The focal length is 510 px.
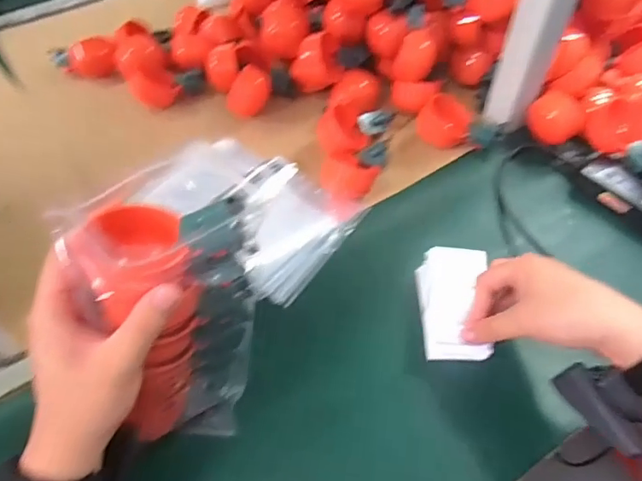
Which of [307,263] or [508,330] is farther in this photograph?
[307,263]

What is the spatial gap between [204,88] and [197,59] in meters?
0.053

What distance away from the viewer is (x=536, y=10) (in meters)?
0.536

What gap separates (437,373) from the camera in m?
0.469

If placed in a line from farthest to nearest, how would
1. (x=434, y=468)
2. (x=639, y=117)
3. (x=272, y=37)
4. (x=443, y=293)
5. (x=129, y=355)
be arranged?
(x=272, y=37), (x=639, y=117), (x=443, y=293), (x=434, y=468), (x=129, y=355)

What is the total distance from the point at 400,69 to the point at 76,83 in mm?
486

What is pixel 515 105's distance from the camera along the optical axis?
24.49 inches

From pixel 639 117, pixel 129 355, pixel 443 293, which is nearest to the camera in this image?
pixel 129 355

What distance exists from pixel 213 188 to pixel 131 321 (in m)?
0.326

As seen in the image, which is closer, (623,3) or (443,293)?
(443,293)

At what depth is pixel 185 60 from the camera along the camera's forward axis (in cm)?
72.1

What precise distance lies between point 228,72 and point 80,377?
0.497 metres

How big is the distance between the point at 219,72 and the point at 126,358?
1.605ft

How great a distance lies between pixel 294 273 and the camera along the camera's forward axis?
52.8 cm

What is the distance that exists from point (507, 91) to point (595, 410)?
1.280 feet

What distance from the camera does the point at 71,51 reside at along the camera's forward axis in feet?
2.369

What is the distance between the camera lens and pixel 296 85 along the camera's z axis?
2.292 feet

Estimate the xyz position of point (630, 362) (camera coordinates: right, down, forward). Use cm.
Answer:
(21.7, 8.6, 35.9)

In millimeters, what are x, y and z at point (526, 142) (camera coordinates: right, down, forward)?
(257, -122, 641)

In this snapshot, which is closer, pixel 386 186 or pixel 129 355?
pixel 129 355

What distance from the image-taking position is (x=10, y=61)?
77.3cm

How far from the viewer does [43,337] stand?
306 millimetres

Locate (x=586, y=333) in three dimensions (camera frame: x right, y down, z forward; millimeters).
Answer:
(197, 69, 380)
